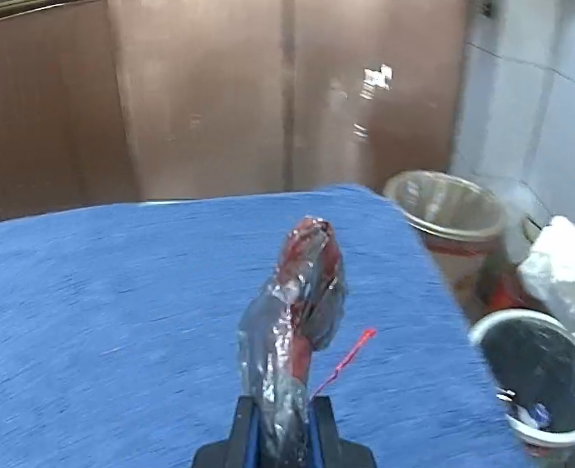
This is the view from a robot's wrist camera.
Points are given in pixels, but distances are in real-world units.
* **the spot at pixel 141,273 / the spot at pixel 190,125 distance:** 84.2 centimetres.
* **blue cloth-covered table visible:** True.
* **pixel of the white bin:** 548,378
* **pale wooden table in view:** False.
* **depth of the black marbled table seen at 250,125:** Not in this picture.
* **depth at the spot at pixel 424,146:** 112.3 centimetres.
